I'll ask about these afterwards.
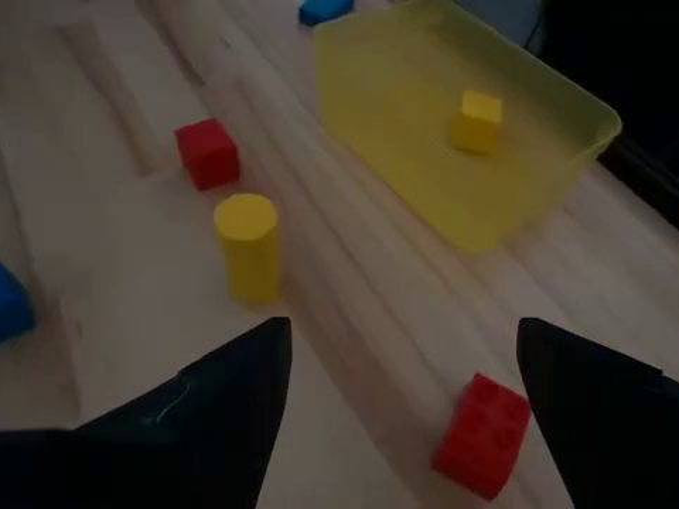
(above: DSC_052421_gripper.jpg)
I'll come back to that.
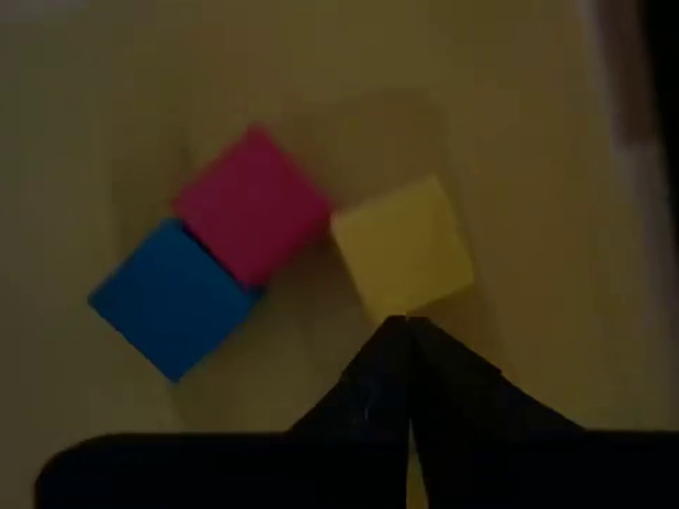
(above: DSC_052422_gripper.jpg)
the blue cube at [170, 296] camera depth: 11.8 centimeters
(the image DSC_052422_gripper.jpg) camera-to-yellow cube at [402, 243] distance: 11.7 centimeters
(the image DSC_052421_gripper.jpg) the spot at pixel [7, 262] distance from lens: 27.0 centimeters
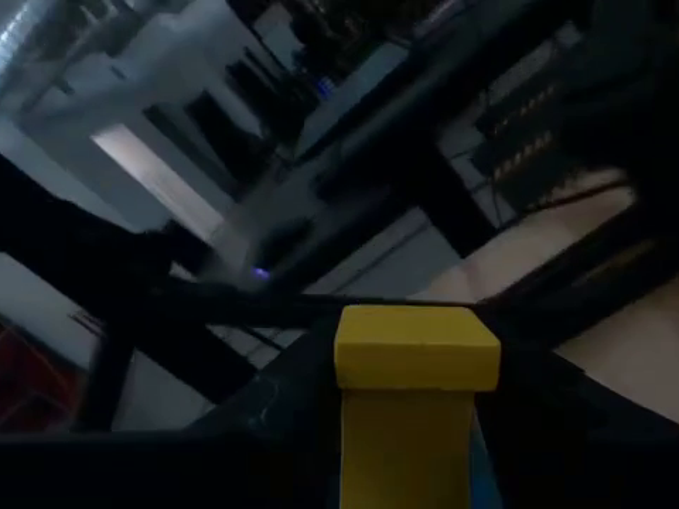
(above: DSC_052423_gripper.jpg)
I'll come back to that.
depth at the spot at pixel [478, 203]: 70.2 centimeters
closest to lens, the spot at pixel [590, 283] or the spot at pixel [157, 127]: the spot at pixel [590, 283]
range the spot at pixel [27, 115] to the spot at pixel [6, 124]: 21.4 centimeters
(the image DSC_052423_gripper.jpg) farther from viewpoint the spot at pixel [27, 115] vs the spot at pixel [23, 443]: the spot at pixel [27, 115]
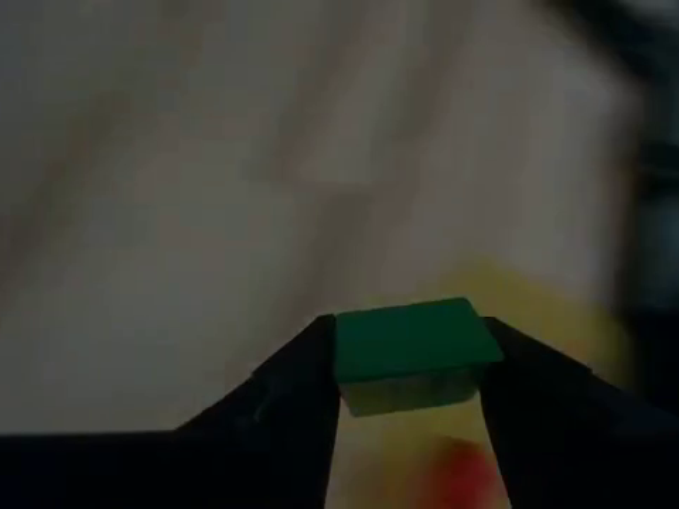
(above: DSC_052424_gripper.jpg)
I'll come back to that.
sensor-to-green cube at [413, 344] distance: 8.7 centimeters
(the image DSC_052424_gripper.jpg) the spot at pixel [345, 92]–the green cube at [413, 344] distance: 24.1 centimeters
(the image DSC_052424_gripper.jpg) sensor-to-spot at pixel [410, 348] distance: 8.7 centimeters
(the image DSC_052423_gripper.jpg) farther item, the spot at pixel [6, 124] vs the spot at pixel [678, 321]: the spot at pixel [6, 124]
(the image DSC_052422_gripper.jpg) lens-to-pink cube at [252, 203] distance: 11.9 centimeters
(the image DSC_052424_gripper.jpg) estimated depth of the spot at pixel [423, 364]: 8.4 centimeters
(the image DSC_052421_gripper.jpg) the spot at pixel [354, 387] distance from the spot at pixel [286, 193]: 14.1 centimeters
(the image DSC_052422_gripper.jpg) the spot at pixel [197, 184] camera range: 11.9 centimeters
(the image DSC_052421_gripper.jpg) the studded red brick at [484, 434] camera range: 21.2 centimeters
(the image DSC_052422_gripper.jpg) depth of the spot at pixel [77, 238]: 14.7 centimeters
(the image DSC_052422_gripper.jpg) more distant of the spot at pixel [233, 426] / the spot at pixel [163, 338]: the spot at pixel [233, 426]
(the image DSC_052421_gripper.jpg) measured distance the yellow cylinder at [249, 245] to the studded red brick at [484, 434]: 14.2 centimeters
